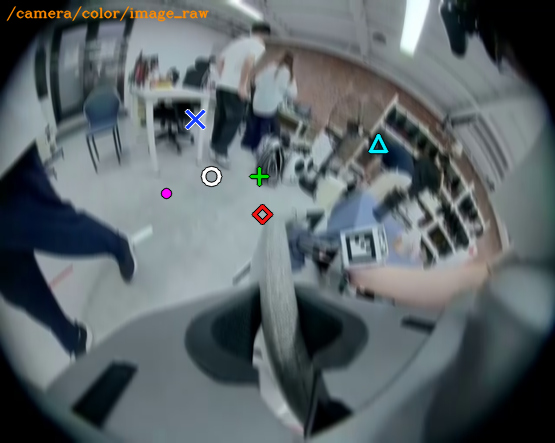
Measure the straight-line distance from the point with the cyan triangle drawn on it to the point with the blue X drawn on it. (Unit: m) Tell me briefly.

It comes to 3.42 m.

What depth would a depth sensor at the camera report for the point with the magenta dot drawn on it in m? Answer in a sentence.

The point with the magenta dot drawn on it sits about 0.94 m away.

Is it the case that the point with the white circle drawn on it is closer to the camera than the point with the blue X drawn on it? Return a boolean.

True

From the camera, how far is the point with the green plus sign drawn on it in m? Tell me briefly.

Looks like 1.52 m.

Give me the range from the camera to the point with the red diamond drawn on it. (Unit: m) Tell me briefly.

Roughly 1.22 m from the viewpoint.

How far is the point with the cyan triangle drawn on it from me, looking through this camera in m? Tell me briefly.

Roughly 1.24 m from the viewpoint.

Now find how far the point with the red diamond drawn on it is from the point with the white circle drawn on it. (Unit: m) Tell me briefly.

They're about 0.71 m apart.

